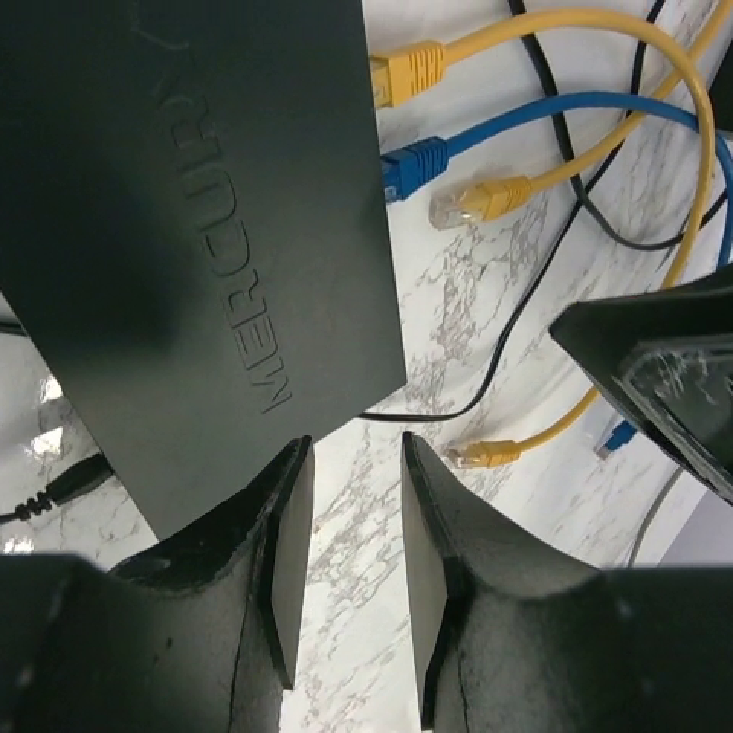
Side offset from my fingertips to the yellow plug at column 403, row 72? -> right by 0.6 inches
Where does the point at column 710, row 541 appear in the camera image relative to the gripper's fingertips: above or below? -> below
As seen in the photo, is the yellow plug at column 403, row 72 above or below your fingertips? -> above
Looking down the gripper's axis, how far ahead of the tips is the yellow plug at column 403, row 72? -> 3.5 inches
